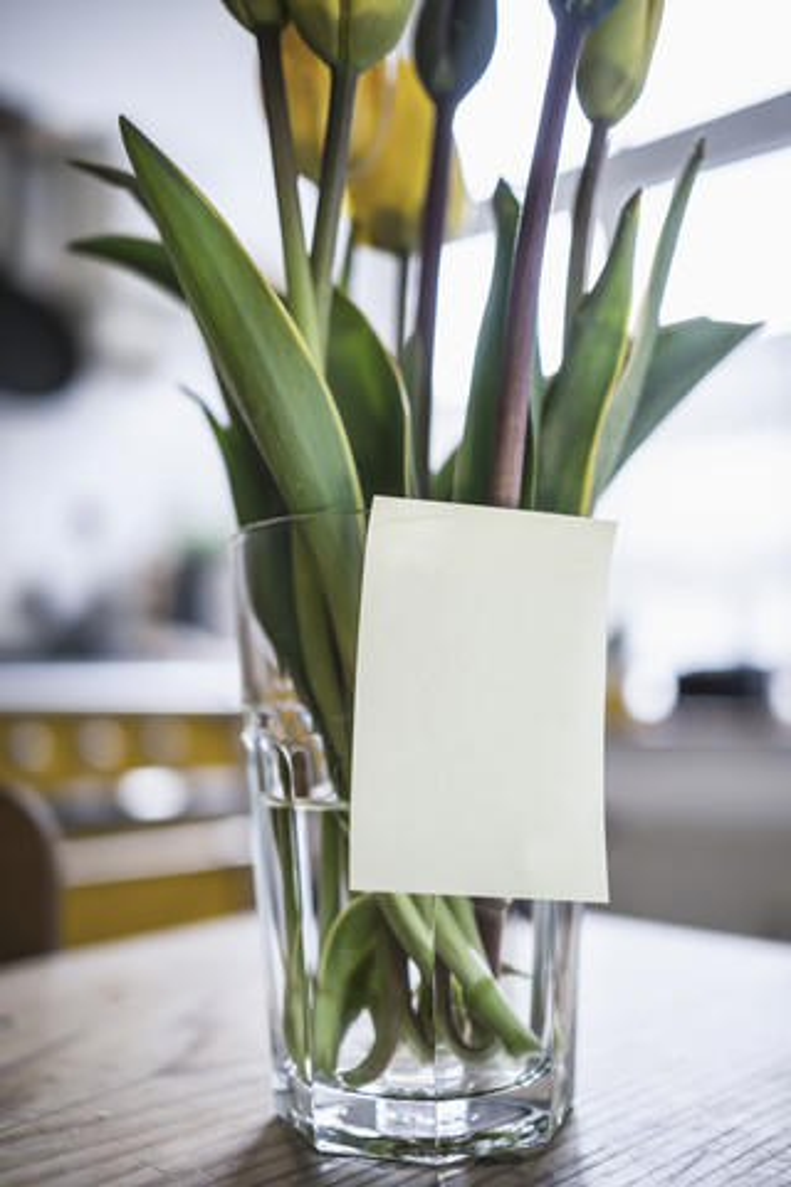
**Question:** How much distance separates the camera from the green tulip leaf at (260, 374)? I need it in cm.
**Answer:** 35.8 cm.

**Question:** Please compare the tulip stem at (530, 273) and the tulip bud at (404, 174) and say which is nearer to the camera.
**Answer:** The tulip stem.

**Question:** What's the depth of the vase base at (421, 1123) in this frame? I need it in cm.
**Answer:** 36.5 cm.

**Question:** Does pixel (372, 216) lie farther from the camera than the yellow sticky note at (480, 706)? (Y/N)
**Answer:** Y.

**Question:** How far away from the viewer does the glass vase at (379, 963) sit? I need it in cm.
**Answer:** 37.3 cm.

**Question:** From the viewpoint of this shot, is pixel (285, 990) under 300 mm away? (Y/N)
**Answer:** N.

